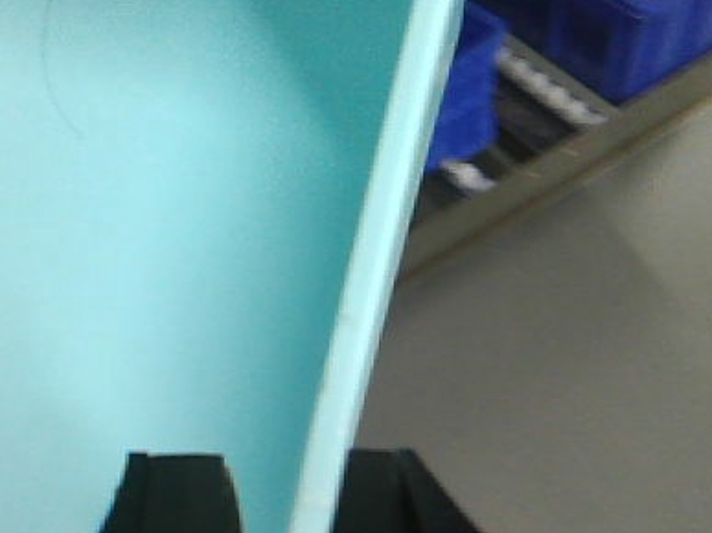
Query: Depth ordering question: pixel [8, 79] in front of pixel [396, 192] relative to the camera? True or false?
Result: False
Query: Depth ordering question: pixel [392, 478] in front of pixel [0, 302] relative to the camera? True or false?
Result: True
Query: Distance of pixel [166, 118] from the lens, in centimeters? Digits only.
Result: 21.2
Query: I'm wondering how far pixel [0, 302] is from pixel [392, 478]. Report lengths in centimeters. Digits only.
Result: 13.3
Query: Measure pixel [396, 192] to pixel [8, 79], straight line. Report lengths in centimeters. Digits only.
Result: 12.7
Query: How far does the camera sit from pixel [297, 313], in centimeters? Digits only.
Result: 20.6
